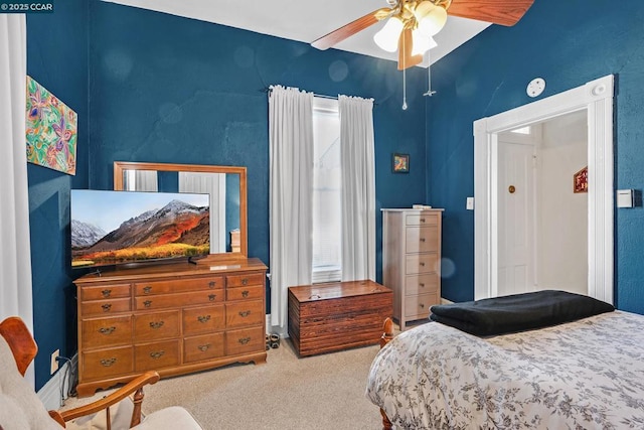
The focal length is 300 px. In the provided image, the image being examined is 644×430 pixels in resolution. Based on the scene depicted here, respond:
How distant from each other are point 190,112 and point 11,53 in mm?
1458

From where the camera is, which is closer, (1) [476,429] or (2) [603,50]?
(1) [476,429]

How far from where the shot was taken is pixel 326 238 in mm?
3322

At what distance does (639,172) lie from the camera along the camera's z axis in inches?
78.0

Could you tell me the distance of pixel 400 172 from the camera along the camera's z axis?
369 centimetres

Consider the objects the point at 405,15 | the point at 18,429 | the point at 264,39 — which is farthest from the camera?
the point at 264,39

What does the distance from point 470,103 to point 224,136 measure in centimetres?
262

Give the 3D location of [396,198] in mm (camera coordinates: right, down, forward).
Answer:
(927, -199, 3676)

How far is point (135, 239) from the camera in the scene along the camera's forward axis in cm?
241

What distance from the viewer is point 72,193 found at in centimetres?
212

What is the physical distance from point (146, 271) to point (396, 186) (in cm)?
278

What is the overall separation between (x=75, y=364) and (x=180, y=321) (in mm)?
823

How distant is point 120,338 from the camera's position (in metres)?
2.16

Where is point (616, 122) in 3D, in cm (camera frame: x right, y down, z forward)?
(206, -65, 208)

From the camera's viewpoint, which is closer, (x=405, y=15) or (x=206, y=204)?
(x=405, y=15)

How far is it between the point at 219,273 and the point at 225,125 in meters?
1.49

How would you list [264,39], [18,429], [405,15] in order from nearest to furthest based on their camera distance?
[18,429], [405,15], [264,39]

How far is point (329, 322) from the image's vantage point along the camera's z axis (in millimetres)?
2727

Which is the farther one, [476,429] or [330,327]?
[330,327]

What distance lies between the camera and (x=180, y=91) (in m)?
2.85

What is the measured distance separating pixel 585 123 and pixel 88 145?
5212mm

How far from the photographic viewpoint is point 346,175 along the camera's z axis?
3.31m

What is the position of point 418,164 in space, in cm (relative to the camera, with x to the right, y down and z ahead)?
(122, -64, 378)
